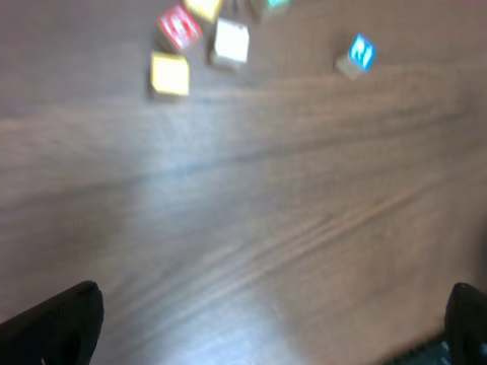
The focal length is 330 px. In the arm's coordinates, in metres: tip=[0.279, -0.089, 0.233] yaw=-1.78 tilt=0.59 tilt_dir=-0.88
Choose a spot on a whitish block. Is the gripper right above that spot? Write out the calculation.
Whitish block: pixel (228, 56)
Where the gripper would land: (171, 216)
Offset right in the image ≈ 0.049 m
Offset up in the image ≈ 0.155 m
Image right, in the arm's axes = (cos(yaw), sin(yaw)) = (cos(-1.78), sin(-1.78)) = (-0.208, -0.978)
Image up, in the arm's axes = (-sin(yaw), cos(yaw)) = (0.978, -0.208)
Move = offset right · image right + offset up · image up = 0.049 · (-0.208, -0.978) + 0.155 · (0.978, -0.208) = (0.141, -0.080) m
New position = tip + move = (0.279, -0.089) + (0.141, -0.080) = (0.420, -0.169) m
Length of the move = √(0.141² + (-0.080)²) = 0.162 m
Lined up (within 0.02 m)? 0.162 ≥ 0.02, so no
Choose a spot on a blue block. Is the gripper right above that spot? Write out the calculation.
Blue block: pixel (363, 50)
Where the gripper would land: (171, 216)
Offset right in the image ≈ 0.205 m
Offset up in the image ≈ 0.185 m
Image right, in the arm's axes = (cos(yaw), sin(yaw)) = (cos(-1.78), sin(-1.78)) = (-0.208, -0.978)
Image up, in the arm's axes = (-sin(yaw), cos(yaw)) = (0.978, -0.208)
Move = offset right · image right + offset up · image up = 0.205 · (-0.208, -0.978) + 0.185 · (0.978, -0.208) = (0.138, -0.239) m
New position = tip + move = (0.279, -0.089) + (0.138, -0.239) = (0.417, -0.328) m
Length of the move = √(0.138² + (-0.239)²) = 0.276 m
Lined up (within 0.02 m)? 0.276 ≥ 0.02, so no
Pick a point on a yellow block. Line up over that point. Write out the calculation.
Yellow block: pixel (169, 65)
Where the gripper would land: (171, 216)
Offset right in the image ≈ -0.006 m
Offset up in the image ≈ 0.138 m
Image right, in the arm's axes = (cos(yaw), sin(yaw)) = (cos(-1.78), sin(-1.78)) = (-0.208, -0.978)
Image up, in the arm's axes = (-sin(yaw), cos(yaw)) = (0.978, -0.208)
Move = offset right · image right + offset up · image up = -0.006 · (-0.208, -0.978) + 0.138 · (0.978, -0.208) = (0.136, -0.023) m
New position = tip + move = (0.279, -0.089) + (0.136, -0.023) = (0.415, -0.112) m
Length of the move = √(0.136² + (-0.023)²) = 0.138 m
Already lined up (within 0.02 m)? 0.138 ≥ 0.02, so no
